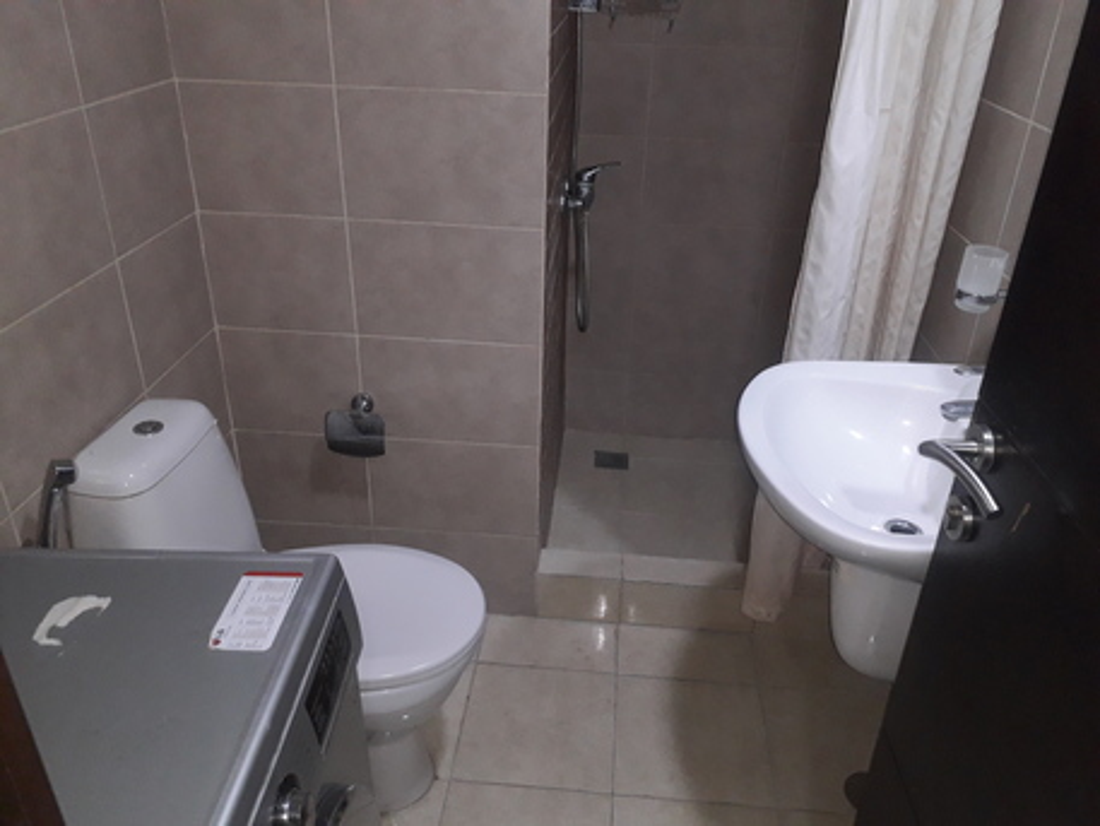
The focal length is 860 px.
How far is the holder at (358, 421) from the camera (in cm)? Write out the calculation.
Edges: (358, 392), (358, 457)
Actual size ≈ 14.5 cm
Size in pixels = 457 - 392 = 65 px
Depth = focal length × actual size / size in pixels = 860 × 14.5 / 65 = 191.8 cm
